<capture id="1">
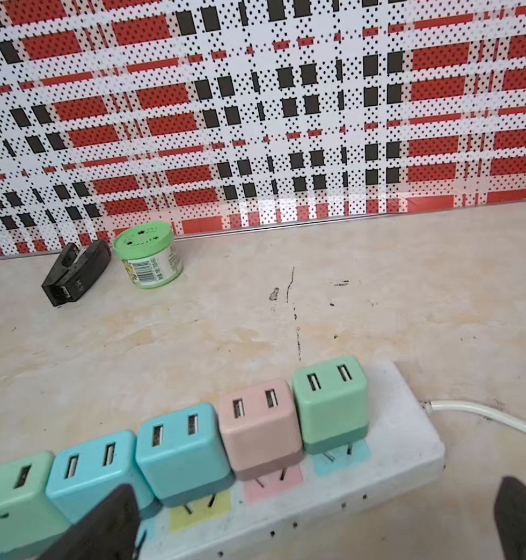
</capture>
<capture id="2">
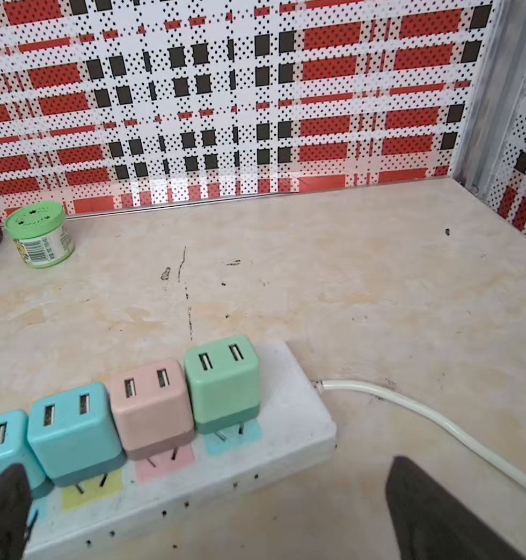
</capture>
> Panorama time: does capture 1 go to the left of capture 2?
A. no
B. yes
B
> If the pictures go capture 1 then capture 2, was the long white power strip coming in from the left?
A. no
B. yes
A
